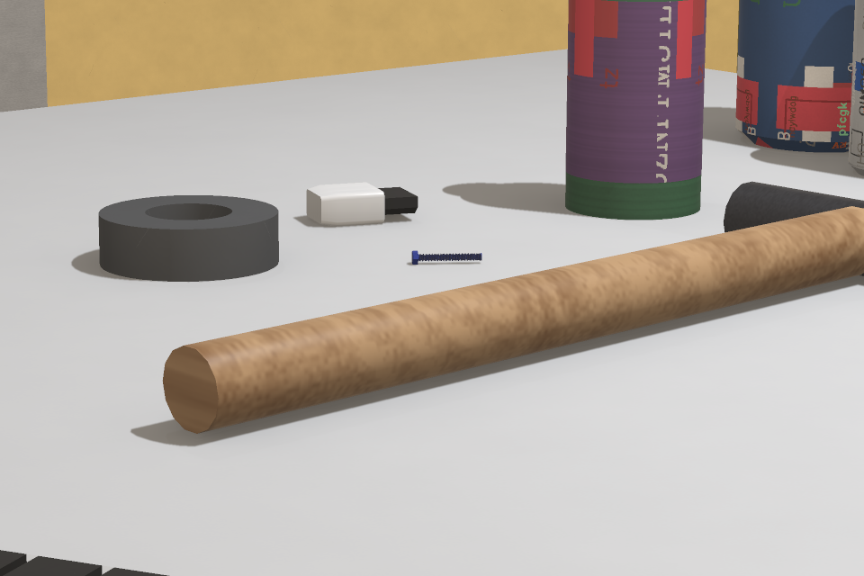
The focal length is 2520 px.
* **sensor-to-plug at (356, 203) distance:** 99.3 cm
* **the bolt at (444, 257) distance from lens:** 92.6 cm
* **point (395, 296) depth from viewpoint:** 87.5 cm
* **farther of point (692, 143) and point (89, 147):** point (89, 147)
* **the bolt at (444, 257) to point (89, 147) straight line:** 30.2 cm
* **viewer distance to point (374, 281):** 89.9 cm
* **the plug at (356, 203) to point (275, 191) straight line:** 8.4 cm
